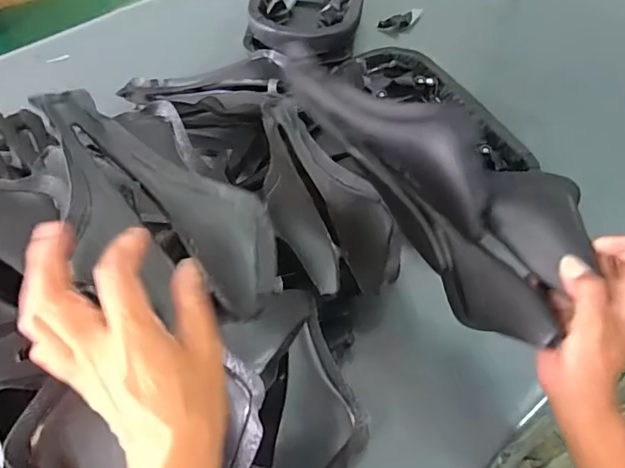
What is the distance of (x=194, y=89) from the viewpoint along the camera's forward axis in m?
0.638

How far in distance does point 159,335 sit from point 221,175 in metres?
0.269

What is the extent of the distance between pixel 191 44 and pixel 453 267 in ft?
1.655

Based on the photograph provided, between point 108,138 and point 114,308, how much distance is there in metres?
0.203

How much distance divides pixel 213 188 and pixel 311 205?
0.315 ft

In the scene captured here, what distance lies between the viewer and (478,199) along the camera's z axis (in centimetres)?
36.7

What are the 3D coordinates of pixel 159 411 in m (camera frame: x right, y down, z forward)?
(-0.076, 0.089, 0.252)

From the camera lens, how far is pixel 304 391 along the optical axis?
16.15 inches

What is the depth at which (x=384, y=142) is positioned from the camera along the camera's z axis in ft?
1.340

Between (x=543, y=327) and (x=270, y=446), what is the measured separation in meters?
0.228

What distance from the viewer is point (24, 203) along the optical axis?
398mm

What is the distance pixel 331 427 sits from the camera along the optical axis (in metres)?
0.406

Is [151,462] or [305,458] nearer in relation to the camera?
[151,462]

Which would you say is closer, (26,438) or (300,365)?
(26,438)

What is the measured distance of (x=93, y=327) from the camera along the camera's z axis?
258 millimetres

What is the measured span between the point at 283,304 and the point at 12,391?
0.640ft

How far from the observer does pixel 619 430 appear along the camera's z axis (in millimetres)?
336

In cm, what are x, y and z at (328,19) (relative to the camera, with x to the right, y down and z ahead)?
(2.0, -27.4, 63.5)

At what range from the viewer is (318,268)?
0.422 metres

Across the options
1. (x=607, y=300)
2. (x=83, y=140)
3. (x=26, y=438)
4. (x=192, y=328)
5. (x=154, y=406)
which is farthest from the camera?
(x=83, y=140)

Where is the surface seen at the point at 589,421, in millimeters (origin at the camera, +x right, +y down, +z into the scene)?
(196, 133, 344)

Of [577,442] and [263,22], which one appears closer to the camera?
[577,442]

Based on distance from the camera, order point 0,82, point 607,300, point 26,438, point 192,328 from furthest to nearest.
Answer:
point 0,82 > point 607,300 > point 26,438 > point 192,328
